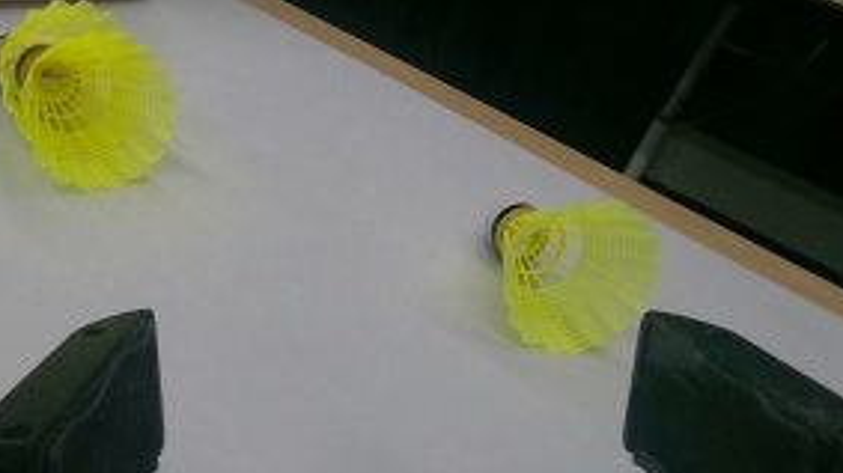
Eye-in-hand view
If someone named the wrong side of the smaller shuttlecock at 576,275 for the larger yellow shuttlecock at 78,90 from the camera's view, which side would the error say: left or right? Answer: right
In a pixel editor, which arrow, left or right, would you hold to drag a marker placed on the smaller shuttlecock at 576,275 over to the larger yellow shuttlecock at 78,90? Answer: left
